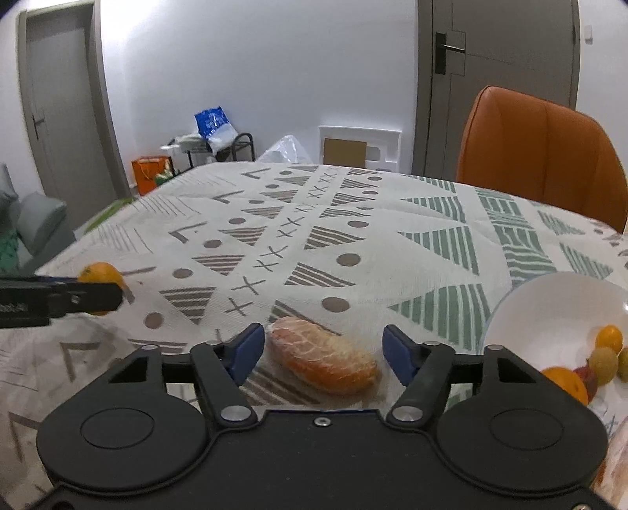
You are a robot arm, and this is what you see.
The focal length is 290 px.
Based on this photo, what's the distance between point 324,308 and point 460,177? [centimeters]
About 44.4 cm
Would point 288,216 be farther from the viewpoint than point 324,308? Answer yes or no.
Yes
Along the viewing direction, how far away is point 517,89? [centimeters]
About 105.0 cm
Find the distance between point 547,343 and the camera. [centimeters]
About 14.2 cm
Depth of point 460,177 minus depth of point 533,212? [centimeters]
About 19.4 cm
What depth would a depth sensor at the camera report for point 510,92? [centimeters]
About 47.6 cm
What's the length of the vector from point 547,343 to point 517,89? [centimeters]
About 154.0 cm
